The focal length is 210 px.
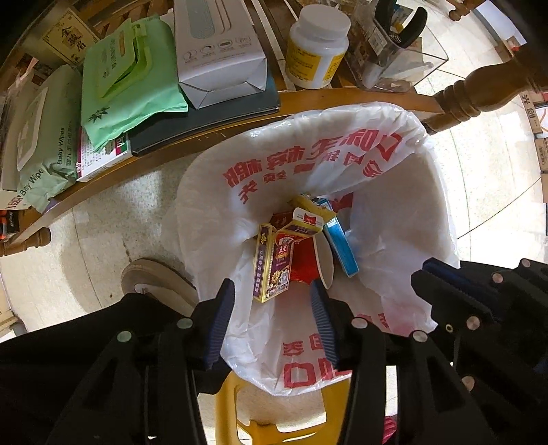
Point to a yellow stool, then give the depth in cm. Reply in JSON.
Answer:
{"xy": [274, 411], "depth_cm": 42.1}

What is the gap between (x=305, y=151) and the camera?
178mm

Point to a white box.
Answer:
(219, 51)

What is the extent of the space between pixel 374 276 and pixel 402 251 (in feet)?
0.188

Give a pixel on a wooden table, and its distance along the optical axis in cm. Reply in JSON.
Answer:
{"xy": [212, 133], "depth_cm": 17.6}

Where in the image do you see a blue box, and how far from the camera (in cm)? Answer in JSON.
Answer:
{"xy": [339, 243], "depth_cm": 27.0}

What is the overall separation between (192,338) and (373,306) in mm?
216

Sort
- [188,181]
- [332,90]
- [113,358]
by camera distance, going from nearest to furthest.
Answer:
[113,358] → [188,181] → [332,90]

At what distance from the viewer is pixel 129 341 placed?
6.0cm

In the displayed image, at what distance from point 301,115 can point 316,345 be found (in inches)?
8.57

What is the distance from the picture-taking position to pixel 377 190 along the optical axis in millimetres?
226

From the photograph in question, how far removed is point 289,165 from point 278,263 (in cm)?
11.0

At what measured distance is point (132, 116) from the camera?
0.123 meters

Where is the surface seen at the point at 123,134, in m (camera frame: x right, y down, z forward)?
(-0.146, -0.095, 0.153)

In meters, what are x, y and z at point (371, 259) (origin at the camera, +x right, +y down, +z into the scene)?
(0.135, 0.039, 0.261)

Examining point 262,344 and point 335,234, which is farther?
point 335,234

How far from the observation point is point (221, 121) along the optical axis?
0.539 ft

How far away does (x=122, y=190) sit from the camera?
34.1 centimetres

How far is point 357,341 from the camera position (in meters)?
0.069

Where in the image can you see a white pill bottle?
[316, 48]

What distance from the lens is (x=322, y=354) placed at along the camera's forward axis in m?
0.185

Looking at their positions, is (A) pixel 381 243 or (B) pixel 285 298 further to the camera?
(B) pixel 285 298
